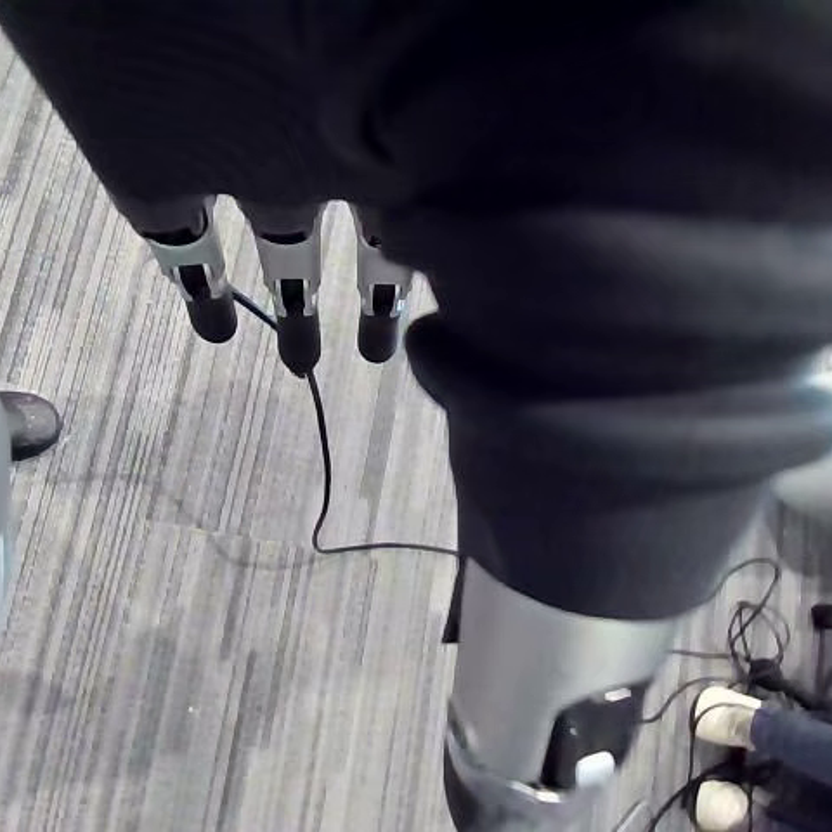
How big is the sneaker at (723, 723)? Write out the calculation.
Actual span ≈ 9.9 cm
Endpoints: (719, 744), (730, 690)
Apparent span = √((730 − 719)² + (744 − 690)²) = 55 px
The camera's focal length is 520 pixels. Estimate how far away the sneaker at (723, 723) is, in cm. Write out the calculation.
Distance from the camera = focal length × actual span ÷ apparent span = 520 × 9.9 ÷ 55 = 93.6 cm
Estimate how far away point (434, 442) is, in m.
0.76
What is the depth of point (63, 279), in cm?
55.8
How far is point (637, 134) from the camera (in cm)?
4.4
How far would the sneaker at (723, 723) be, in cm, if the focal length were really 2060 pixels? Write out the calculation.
Distance from the camera = focal length × actual span ÷ apparent span = 2060 × 9.9 ÷ 55 = 370.8 cm
